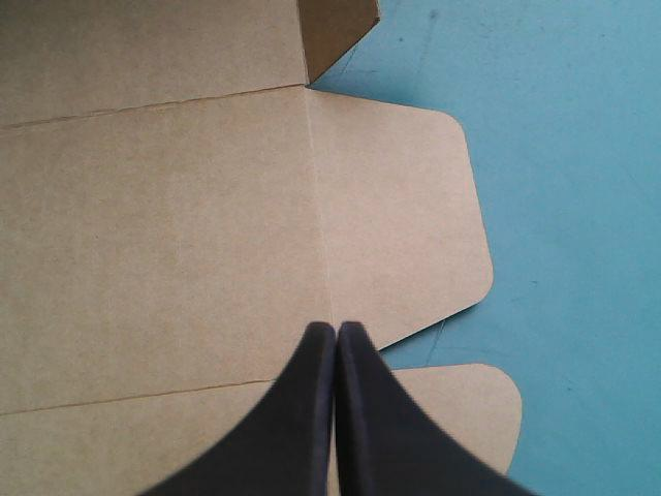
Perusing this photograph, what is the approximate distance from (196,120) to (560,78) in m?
0.268

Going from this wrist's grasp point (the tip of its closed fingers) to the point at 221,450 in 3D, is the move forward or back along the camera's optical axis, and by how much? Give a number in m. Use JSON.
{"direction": "back", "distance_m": 0.053}

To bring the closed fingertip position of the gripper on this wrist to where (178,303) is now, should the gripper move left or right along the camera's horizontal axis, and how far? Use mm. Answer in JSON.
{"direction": "left", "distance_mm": 88}

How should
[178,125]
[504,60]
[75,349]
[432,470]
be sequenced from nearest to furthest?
[432,470] < [75,349] < [178,125] < [504,60]

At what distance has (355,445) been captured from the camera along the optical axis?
7.2cm

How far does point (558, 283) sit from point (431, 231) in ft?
0.275

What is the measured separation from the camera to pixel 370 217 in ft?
1.090

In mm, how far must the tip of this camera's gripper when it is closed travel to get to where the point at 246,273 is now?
186

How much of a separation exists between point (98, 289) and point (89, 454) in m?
0.087

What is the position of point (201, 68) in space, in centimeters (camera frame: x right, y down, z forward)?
(-9.0, -11.0, 36.3)

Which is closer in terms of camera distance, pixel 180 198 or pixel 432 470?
pixel 432 470

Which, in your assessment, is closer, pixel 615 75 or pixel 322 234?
pixel 322 234

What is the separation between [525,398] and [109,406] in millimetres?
229

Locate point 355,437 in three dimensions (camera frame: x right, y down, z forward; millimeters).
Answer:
(4, 31, 74)

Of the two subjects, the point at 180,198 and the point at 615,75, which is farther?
the point at 615,75

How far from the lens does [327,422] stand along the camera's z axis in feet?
0.275

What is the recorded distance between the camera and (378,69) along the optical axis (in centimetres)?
38.9

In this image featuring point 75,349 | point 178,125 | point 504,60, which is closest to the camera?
point 75,349

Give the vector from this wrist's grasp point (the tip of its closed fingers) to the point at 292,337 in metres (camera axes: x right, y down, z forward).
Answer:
(-0.022, 0.033, 0.172)

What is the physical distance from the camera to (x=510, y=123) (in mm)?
369

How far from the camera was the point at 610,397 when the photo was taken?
29.3 centimetres

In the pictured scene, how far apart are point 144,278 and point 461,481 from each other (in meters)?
0.267

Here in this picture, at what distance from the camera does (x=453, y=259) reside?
1.071ft

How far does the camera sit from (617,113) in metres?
0.372

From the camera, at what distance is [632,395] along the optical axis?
0.294 m

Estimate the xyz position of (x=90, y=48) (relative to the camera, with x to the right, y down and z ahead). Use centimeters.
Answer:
(-16.4, -12.1, 35.4)

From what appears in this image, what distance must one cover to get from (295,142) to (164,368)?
0.168 metres
